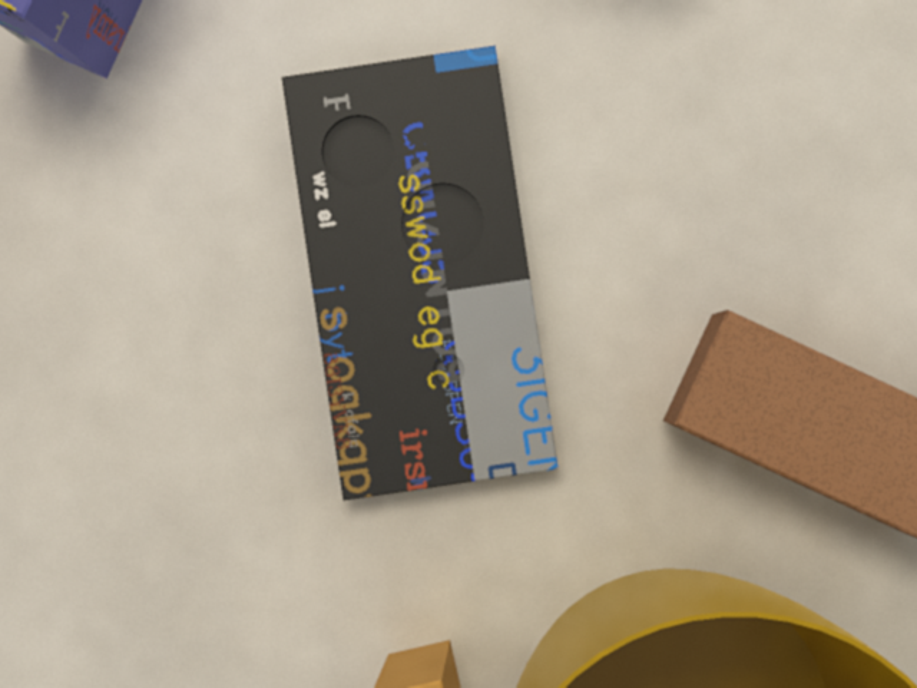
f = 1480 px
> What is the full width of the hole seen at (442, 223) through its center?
2.7 cm
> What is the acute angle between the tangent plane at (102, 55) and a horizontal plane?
90 degrees
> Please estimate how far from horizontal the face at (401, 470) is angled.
0 degrees
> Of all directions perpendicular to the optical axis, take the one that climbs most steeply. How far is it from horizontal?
2 degrees
